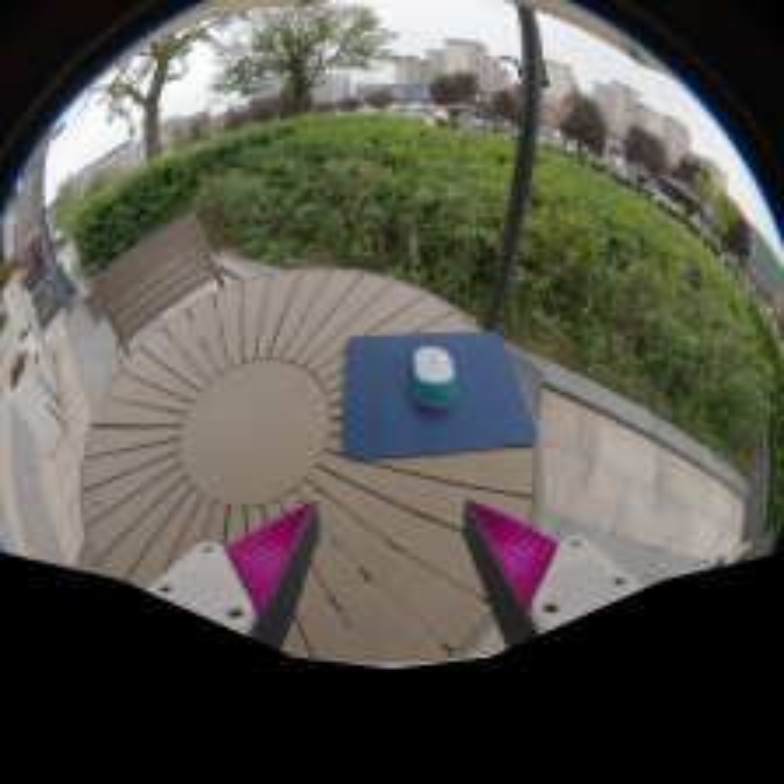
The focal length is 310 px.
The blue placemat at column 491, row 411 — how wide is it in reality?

roughly 25 cm

